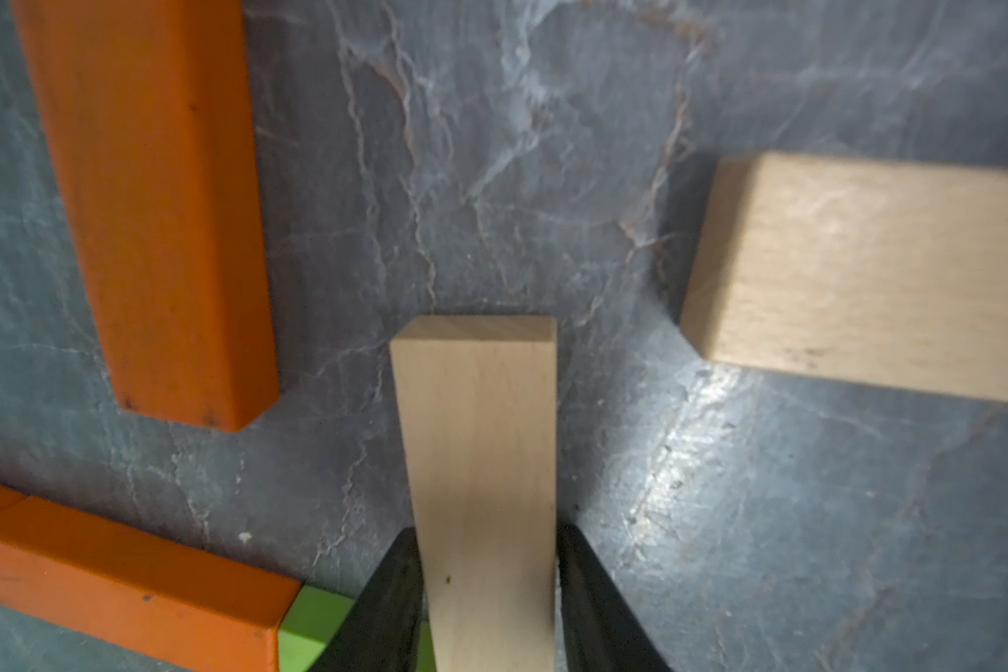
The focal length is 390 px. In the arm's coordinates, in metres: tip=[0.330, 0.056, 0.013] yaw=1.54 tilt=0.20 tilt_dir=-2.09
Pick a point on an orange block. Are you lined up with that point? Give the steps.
Orange block: pixel (137, 68)
Where the gripper would land: (495, 558)
Error right in the picture ≈ -0.054 m
Error up in the picture ≈ 0.095 m
Picture right, in the arm's axes = (cos(yaw), sin(yaw)) = (cos(1.54), sin(1.54)) = (0.031, 1.000)
Picture up, in the arm's axes = (-sin(yaw), cos(yaw)) = (-1.000, 0.031)
Move = error right × picture right + error up × picture up = -0.054 × (0.031, 1.000) + 0.095 × (-1.000, 0.031) = (-0.097, -0.051) m
Goal = tip + move = (0.330, 0.056) + (-0.097, -0.051) = (0.233, 0.005) m
Distance to move = √((-0.097)² + (-0.051)²) = 0.110 m
Lined up (within 0.02 m)? 0.110 ≥ 0.02, so no
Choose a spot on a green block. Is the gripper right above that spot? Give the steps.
Green block: pixel (318, 612)
Where the gripper would land: (495, 558)
Error right in the picture ≈ -0.052 m
Error up in the picture ≈ -0.032 m
Picture right, in the arm's axes = (cos(yaw), sin(yaw)) = (cos(1.54), sin(1.54)) = (0.031, 1.000)
Picture up, in the arm's axes = (-sin(yaw), cos(yaw)) = (-1.000, 0.031)
Move = error right × picture right + error up × picture up = -0.052 × (0.031, 1.000) + (-0.032) × (-1.000, 0.031) = (0.030, -0.053) m
Goal = tip + move = (0.330, 0.056) + (0.030, -0.053) = (0.360, 0.003) m
Distance to move = √(0.030² + (-0.053)²) = 0.061 m
Lined up (within 0.02 m)? 0.061 ≥ 0.02, so no
